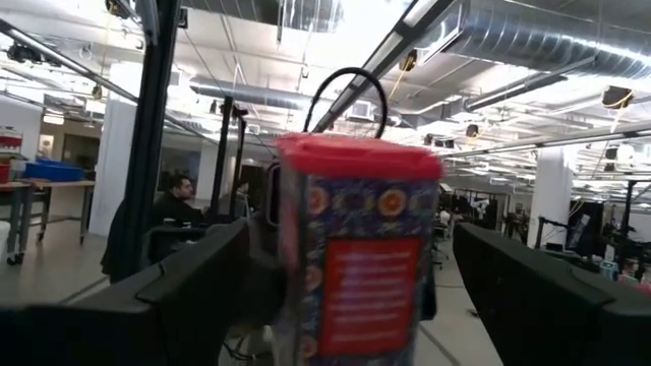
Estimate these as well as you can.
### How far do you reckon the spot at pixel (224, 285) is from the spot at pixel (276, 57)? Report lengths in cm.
440.5cm.

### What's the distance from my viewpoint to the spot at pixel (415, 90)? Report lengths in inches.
183.9in.

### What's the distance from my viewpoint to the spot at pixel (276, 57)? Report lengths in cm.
415.7cm.

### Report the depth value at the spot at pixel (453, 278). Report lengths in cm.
540.1cm.

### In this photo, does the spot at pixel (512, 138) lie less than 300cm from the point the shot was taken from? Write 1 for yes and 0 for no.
0

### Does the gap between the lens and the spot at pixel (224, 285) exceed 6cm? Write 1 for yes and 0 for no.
1

